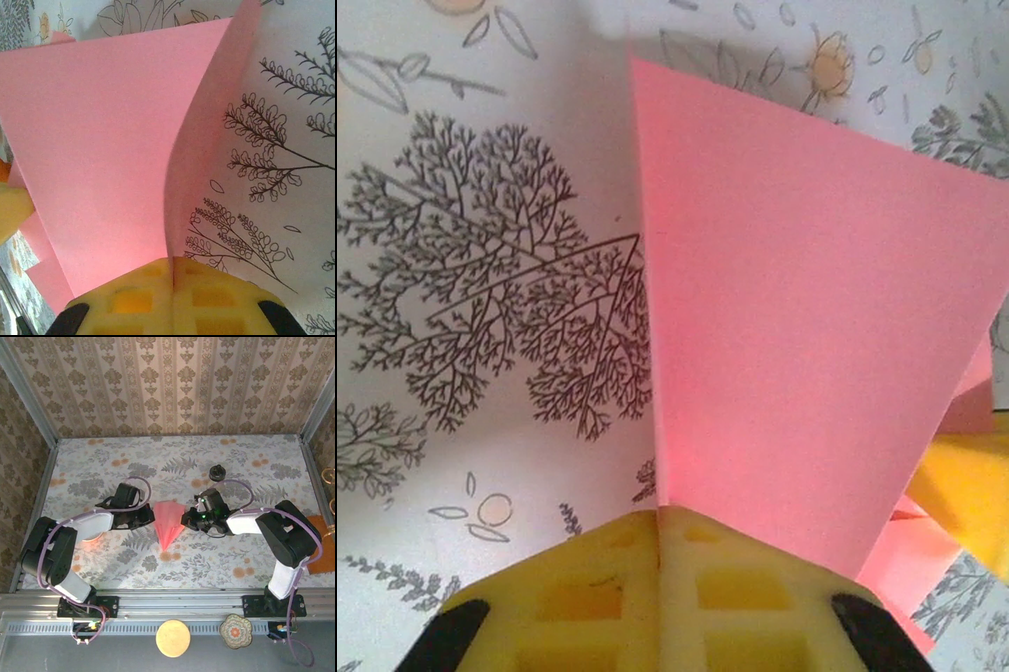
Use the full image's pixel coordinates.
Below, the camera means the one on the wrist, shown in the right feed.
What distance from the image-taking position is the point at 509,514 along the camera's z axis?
116 millimetres

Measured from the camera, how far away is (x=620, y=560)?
0.07 metres

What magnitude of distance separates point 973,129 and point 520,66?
17.6 cm

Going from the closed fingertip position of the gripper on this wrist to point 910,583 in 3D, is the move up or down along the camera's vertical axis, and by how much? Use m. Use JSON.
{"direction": "down", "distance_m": 0.042}

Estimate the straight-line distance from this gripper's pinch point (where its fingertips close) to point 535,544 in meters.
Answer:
0.04

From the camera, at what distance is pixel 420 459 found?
0.338ft

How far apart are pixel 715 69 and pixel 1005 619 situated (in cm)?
31.1

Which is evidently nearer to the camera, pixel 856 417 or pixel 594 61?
pixel 594 61

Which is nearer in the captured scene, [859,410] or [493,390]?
[493,390]

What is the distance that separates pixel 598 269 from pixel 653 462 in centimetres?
5.1

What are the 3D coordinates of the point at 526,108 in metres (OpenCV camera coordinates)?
(-0.029, -0.045, 0.107)

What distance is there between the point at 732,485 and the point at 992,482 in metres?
0.07

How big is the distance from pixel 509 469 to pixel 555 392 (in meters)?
0.02

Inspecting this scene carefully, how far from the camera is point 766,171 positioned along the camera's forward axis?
112mm

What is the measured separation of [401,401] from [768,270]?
0.08 meters

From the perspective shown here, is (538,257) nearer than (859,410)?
Yes

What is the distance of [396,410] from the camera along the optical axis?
0.326 ft

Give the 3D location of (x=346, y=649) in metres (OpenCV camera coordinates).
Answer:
(-0.062, 0.059, 0.099)

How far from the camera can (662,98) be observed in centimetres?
11.7

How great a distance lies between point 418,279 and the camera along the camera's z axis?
9.9 centimetres

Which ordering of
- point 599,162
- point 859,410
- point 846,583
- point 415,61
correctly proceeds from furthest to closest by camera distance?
point 859,410 > point 599,162 > point 415,61 > point 846,583

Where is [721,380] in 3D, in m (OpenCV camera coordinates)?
(0.011, 0.010, 0.122)

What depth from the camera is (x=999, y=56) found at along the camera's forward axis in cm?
21.1

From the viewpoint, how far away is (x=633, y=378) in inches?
5.12

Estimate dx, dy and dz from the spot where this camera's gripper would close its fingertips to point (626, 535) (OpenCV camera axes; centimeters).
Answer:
(-0.5, -0.5, -1.3)

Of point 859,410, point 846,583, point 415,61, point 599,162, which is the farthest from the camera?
point 859,410

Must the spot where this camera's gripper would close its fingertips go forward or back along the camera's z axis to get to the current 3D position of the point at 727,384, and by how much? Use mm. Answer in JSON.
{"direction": "forward", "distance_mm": 29}
